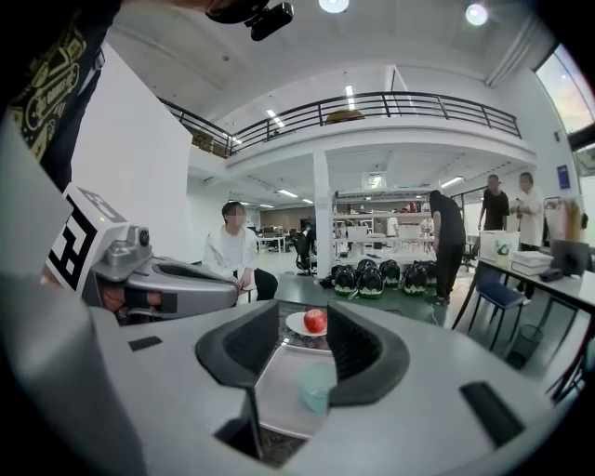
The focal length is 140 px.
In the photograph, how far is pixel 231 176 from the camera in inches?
129.24

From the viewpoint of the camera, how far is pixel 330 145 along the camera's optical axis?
222.2 cm

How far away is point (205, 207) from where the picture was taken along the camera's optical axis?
4180mm

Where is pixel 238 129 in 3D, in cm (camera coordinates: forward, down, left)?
(548.7, -507.1, 299.6)

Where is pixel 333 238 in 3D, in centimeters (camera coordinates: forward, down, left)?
(247.9, 5.3, -57.6)

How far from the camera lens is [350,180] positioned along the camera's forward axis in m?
4.601

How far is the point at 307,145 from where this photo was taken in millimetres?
2384

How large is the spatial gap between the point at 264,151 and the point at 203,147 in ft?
6.760

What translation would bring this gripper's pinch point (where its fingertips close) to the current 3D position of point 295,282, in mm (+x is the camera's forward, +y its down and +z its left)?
(2310, 773, 97)

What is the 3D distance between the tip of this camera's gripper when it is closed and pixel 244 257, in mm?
1277

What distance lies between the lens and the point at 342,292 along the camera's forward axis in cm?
178.4

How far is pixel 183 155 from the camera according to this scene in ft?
3.433

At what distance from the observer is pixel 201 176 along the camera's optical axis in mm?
3534

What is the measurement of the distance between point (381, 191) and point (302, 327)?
8.173 feet

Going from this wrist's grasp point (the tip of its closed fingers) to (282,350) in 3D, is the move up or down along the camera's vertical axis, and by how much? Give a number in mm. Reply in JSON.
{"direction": "down", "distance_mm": 270}

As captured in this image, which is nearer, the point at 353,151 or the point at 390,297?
the point at 390,297

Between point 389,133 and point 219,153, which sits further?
point 219,153

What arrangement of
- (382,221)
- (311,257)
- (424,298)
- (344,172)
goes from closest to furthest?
1. (424,298)
2. (311,257)
3. (344,172)
4. (382,221)

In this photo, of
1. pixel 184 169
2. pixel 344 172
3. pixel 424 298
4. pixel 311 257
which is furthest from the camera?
pixel 344 172

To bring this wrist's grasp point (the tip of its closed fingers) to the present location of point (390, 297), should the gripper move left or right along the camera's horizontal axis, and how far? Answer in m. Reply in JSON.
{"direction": "right", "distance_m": 1.216}

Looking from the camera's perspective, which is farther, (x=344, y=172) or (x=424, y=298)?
(x=344, y=172)

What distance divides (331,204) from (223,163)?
116.95 inches

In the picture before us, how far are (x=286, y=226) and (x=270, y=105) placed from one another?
593.3 centimetres

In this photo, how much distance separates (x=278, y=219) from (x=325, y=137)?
6.101 meters

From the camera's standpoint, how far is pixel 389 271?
6.228 ft

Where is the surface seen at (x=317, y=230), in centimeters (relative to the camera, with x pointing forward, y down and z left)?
(244.3, -9.5, -28.7)

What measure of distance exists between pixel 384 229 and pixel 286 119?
253.37 inches
